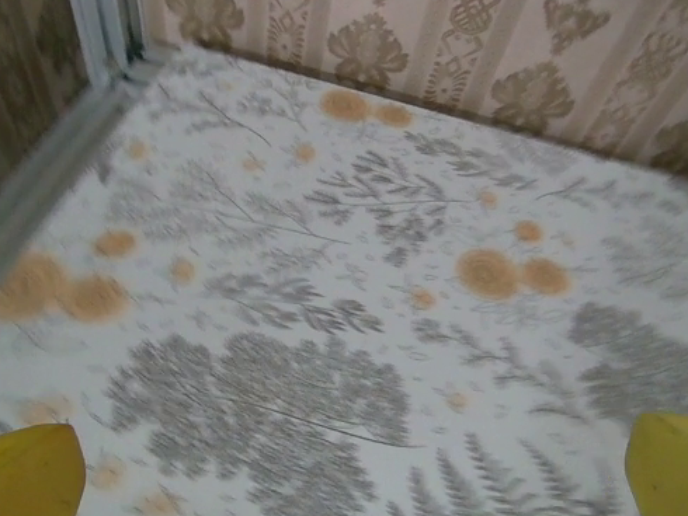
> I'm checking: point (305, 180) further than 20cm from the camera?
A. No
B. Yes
B.
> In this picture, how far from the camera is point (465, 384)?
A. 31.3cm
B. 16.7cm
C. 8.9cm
A.
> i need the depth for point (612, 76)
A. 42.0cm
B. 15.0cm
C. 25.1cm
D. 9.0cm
A.
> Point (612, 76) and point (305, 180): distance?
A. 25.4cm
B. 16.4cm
A.
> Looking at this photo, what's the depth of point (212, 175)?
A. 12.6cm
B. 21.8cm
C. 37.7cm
C.
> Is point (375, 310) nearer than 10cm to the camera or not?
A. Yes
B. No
B.
